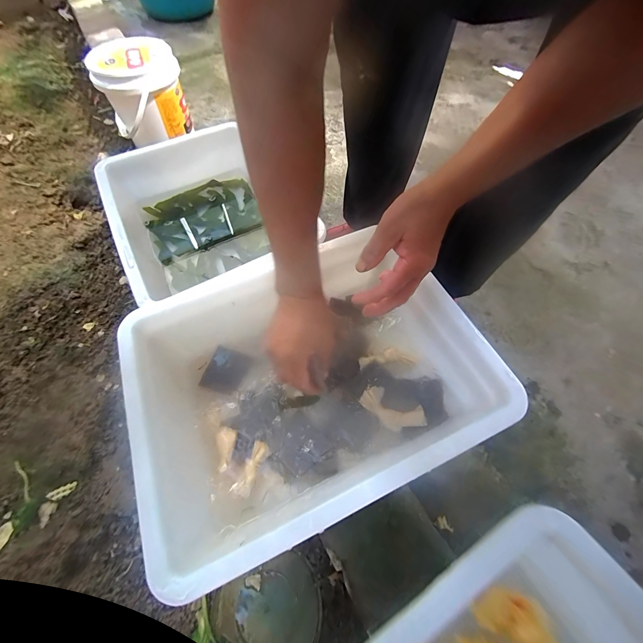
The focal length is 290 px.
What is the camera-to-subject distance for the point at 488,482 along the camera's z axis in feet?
1.63

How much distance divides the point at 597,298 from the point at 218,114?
131.1 cm

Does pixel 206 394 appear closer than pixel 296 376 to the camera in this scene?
No

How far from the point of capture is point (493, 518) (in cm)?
45.6

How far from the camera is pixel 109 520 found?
448 mm

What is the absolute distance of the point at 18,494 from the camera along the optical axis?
486 mm

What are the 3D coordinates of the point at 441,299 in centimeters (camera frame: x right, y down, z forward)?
(14.5, -2.7, 35.2)

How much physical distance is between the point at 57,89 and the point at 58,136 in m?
0.44

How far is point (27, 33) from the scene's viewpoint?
1539 millimetres

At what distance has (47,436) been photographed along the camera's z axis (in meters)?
0.52

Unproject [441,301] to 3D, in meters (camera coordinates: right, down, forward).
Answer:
(0.145, -0.024, 0.352)

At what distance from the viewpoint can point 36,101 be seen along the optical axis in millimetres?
1191

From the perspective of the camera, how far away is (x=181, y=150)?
0.56 meters

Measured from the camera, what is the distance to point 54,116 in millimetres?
1135

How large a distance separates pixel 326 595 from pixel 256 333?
14.50 inches

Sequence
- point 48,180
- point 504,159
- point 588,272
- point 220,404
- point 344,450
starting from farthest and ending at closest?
point 48,180, point 588,272, point 220,404, point 344,450, point 504,159

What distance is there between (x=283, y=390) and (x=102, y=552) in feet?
1.24

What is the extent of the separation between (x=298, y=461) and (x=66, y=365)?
551 mm

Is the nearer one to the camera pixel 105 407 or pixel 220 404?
pixel 220 404

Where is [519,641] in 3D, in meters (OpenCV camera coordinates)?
(0.158, 0.256, 0.234)

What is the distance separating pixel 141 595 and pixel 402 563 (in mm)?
379

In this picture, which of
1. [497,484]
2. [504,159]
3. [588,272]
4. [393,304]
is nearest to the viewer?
[504,159]
